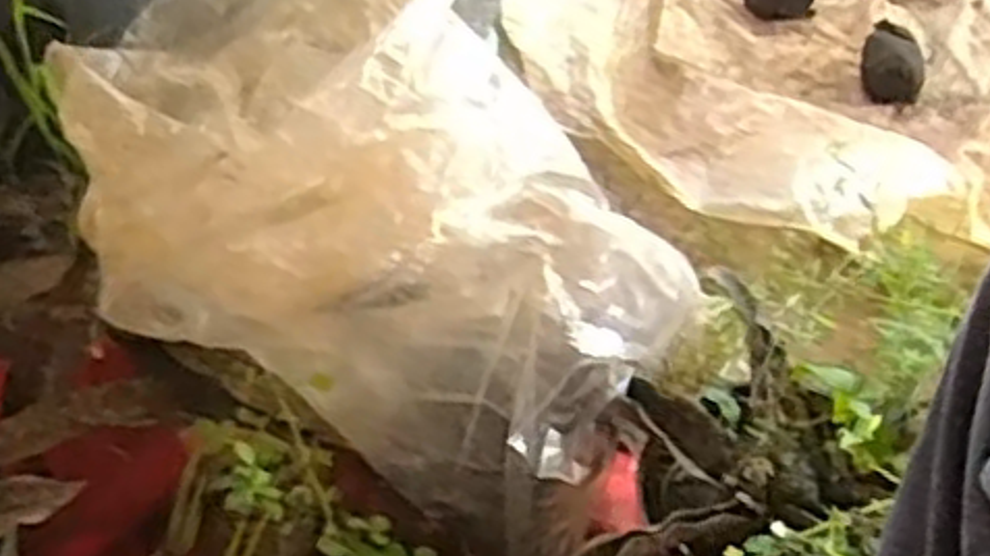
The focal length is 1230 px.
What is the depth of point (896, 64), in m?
1.01
